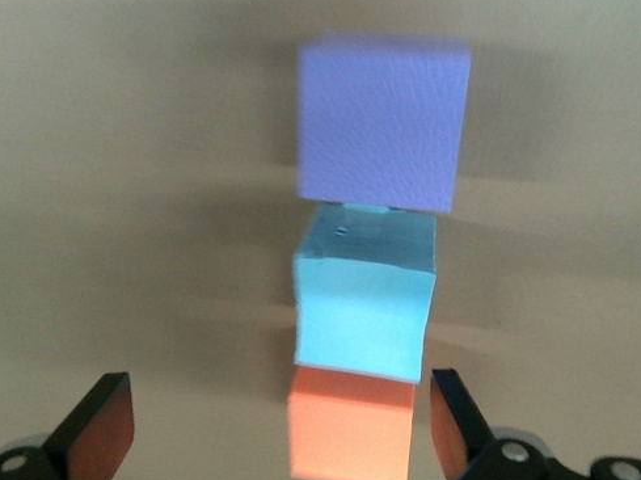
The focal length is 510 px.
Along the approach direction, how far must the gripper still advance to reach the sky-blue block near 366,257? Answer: About 4.6 cm, forward only.
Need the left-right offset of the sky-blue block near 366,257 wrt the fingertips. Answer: Looks like 3.2 cm right.
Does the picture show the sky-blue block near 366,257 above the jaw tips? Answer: Yes.
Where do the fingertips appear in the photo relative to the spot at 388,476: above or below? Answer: The fingertips appear above the spot at 388,476 in the photo.
